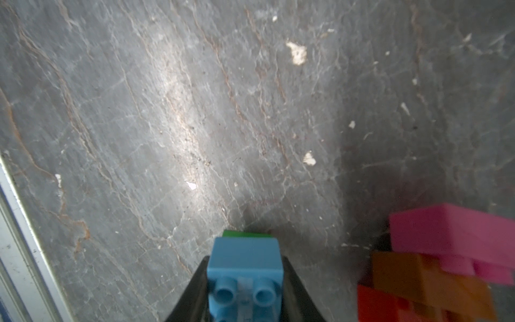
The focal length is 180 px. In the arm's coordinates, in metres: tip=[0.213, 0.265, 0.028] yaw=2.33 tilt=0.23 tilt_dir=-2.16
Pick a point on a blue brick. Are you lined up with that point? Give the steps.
Blue brick: at (245, 259)
Spot straight below the gripper: (249, 264)
Offset right in the image ≈ -0.001 m
Offset up in the image ≈ 0.015 m
Image right, in the arm's axes = (cos(yaw), sin(yaw)) = (cos(2.33), sin(2.33)) = (-0.688, 0.725)
Image up, in the arm's axes = (-sin(yaw), cos(yaw)) = (-0.725, -0.688)
Move = offset right × image right + offset up × image up = -0.001 × (-0.688, 0.725) + 0.015 × (-0.725, -0.688) = (-0.010, -0.011) m
New position = tip + move = (0.213, 0.265) + (-0.010, -0.011) = (0.203, 0.254) m
Length of the move = √((-0.010)² + (-0.011)²) = 0.015 m
Lined up (within 0.02 m)? 0.015 < 0.02, so yes
